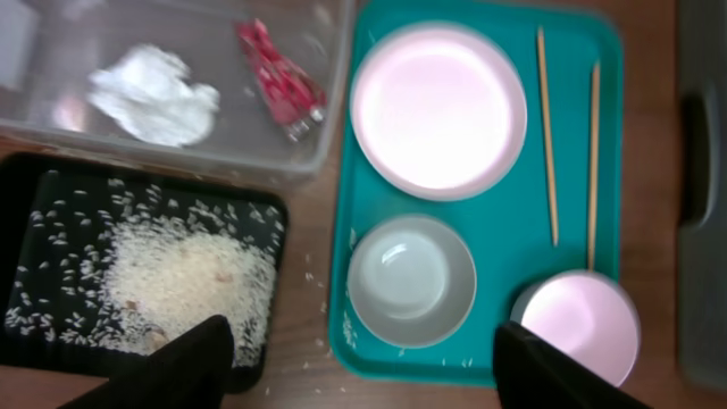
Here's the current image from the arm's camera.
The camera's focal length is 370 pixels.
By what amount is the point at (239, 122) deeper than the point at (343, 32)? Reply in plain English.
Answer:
Close to 8.4 cm.
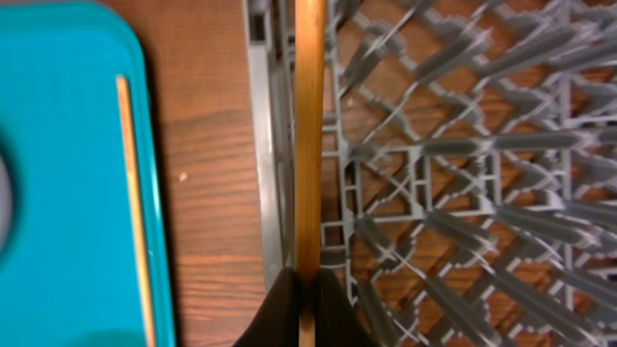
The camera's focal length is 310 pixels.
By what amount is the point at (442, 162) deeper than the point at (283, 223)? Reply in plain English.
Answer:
Close to 8.8 cm.
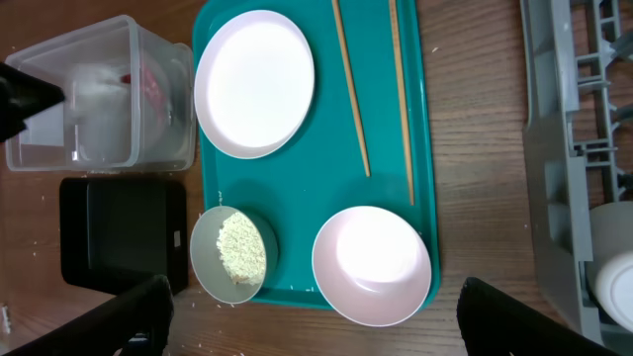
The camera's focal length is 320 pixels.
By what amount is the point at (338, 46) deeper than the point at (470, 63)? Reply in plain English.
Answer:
Close to 5.6 cm.
